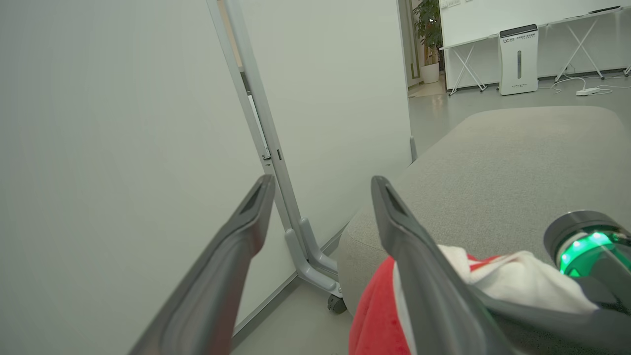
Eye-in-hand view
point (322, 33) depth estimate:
84.6 cm
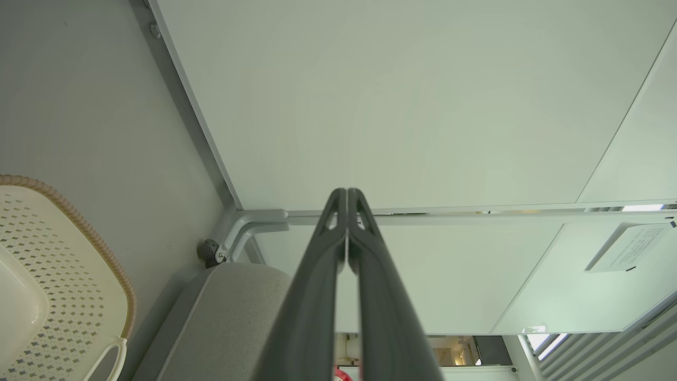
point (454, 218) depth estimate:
90.0 cm
